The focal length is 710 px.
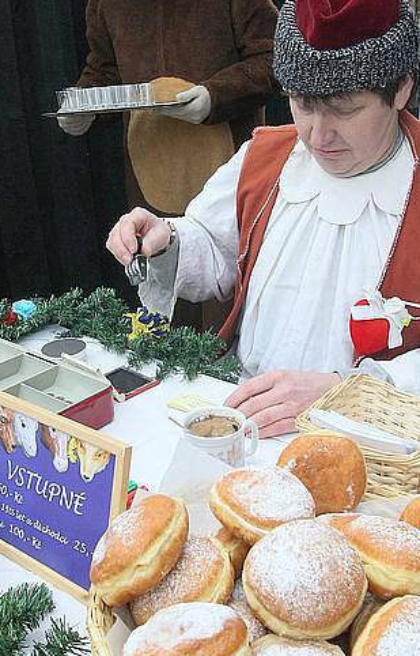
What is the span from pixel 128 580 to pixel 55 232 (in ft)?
8.69

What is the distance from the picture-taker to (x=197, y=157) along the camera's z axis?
2.46m

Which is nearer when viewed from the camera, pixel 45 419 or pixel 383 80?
pixel 45 419

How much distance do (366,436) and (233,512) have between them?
1.03 feet

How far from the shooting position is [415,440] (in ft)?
3.23

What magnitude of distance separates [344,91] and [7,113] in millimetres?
1869

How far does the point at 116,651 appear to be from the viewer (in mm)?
648

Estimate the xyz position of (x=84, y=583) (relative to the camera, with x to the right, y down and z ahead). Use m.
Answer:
(-0.15, 0.31, 0.90)

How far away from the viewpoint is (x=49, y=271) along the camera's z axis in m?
3.17

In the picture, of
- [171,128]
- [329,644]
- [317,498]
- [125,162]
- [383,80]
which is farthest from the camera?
[125,162]

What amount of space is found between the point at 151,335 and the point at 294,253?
1.23 feet

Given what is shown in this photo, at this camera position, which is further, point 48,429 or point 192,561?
point 48,429

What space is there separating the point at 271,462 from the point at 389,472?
272 mm

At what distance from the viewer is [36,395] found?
1217 millimetres

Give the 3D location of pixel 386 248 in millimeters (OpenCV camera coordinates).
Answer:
(377, -170, 1496)

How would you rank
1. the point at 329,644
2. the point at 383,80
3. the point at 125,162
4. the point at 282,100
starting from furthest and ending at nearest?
the point at 282,100 → the point at 125,162 → the point at 383,80 → the point at 329,644

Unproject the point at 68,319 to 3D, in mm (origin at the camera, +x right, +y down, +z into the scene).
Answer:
(-339, -22, 1703)

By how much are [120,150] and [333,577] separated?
2859mm

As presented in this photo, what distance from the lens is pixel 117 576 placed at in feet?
2.17

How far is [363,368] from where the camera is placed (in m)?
1.30

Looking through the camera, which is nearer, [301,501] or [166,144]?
[301,501]

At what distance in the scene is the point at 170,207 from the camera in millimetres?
2557

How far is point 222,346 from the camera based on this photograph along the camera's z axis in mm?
1553
